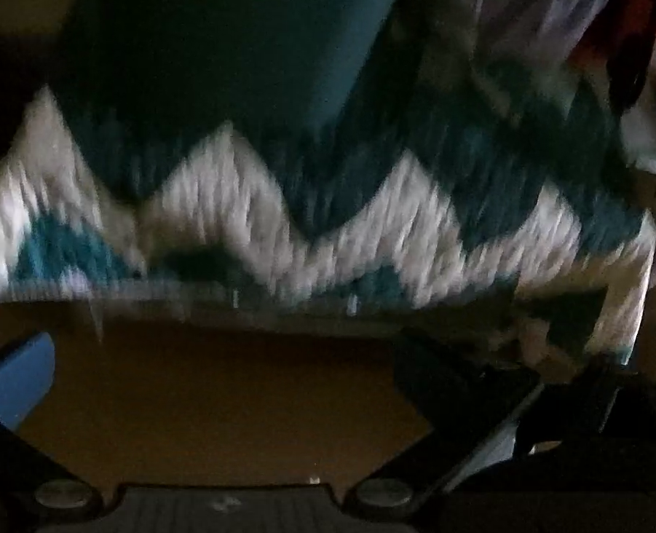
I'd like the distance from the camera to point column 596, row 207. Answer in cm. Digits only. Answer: 48.0
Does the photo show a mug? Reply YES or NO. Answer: NO.
